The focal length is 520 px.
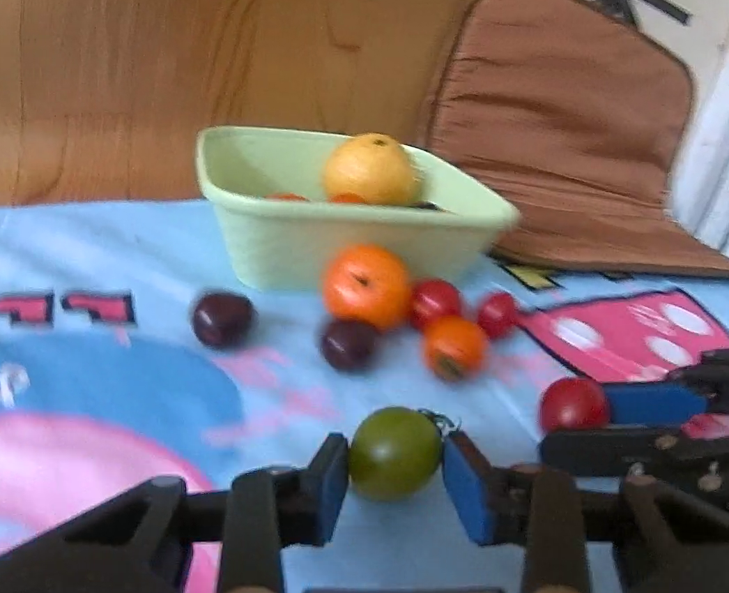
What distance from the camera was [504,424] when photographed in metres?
0.207

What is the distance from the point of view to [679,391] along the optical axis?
17.6 centimetres

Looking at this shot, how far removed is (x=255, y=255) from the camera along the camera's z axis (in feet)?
0.805

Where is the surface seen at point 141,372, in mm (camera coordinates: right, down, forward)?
(-89, 29, 192)

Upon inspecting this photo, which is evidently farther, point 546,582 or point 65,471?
point 65,471

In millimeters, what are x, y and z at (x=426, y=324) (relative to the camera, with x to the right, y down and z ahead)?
(29, 13, 243)

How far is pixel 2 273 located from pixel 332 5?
0.293 metres

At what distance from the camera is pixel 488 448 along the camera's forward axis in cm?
19.3

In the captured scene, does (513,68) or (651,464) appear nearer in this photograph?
(651,464)

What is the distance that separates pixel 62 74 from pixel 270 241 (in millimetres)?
234

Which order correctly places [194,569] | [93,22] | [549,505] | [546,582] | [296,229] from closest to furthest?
1. [546,582]
2. [549,505]
3. [194,569]
4. [296,229]
5. [93,22]

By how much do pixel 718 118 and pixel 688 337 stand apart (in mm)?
434

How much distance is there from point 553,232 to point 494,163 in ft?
0.338

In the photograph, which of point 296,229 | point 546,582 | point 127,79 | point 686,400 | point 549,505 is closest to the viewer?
point 546,582

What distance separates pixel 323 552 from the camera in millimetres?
143

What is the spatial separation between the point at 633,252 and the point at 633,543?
0.376 metres

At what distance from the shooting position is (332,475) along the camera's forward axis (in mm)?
124

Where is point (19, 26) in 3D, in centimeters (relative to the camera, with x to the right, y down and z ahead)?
(-24.6, -19.1, 26.8)

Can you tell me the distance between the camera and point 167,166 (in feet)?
1.196

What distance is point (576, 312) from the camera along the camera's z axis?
30.3cm

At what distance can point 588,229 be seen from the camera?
42.7 centimetres

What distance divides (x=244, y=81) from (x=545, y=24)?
0.268m

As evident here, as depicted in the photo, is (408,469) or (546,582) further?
(408,469)
